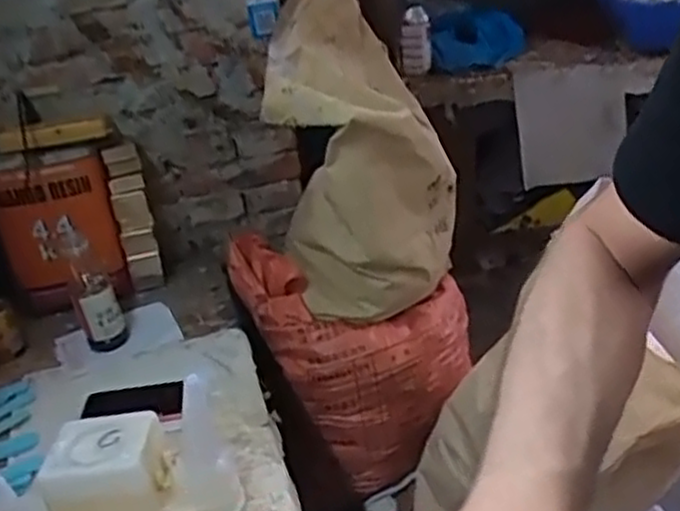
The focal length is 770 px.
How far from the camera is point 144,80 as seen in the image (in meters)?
1.38

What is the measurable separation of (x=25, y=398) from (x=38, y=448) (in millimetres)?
125

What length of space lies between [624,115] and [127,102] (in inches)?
63.29

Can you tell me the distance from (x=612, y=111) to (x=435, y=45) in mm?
591

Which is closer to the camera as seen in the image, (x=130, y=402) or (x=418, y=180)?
(x=130, y=402)

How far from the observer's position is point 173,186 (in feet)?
4.77

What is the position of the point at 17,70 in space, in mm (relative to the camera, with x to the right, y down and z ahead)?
(-530, -304, 1298)

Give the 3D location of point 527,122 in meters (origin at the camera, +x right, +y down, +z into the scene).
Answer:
(0.585, -0.415, 2.370)

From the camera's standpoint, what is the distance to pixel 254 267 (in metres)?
1.41

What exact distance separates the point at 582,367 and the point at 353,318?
1.01 metres

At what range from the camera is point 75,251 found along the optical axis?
1.17 m

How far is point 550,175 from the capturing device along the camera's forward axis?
94.02 inches

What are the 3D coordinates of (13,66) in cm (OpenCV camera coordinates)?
(-53.4, -30.9, 129.2)

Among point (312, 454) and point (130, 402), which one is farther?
point (312, 454)

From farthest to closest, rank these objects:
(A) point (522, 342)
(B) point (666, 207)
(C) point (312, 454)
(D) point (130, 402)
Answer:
(C) point (312, 454), (D) point (130, 402), (A) point (522, 342), (B) point (666, 207)

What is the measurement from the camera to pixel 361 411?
4.664 feet

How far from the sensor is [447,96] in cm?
229.0

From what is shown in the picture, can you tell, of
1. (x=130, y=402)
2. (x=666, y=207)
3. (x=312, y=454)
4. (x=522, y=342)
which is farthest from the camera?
(x=312, y=454)

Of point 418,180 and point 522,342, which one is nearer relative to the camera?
point 522,342

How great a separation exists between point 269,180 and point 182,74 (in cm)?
26.2

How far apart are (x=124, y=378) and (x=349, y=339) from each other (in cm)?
40.6

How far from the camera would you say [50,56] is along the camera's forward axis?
1295 mm

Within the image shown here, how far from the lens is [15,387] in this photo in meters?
1.19
